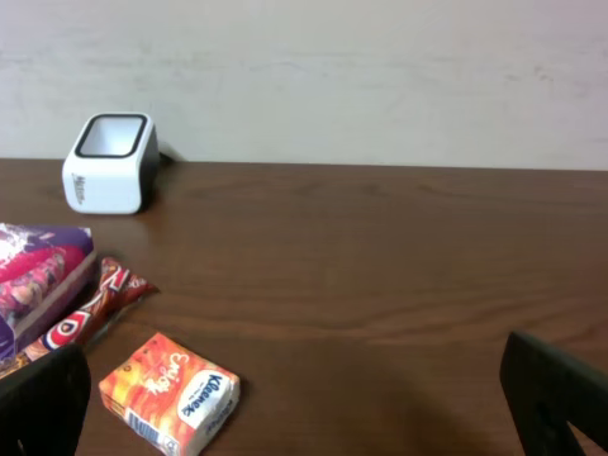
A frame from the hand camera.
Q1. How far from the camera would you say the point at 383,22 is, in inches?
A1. 20.2 in.

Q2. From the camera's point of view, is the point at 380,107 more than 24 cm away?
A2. Yes.

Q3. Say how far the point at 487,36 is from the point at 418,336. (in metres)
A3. 0.407 m.

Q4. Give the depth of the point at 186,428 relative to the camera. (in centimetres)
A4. 22.2 cm.

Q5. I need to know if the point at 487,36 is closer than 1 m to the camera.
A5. Yes.

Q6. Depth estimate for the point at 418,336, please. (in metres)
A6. 0.326 m.

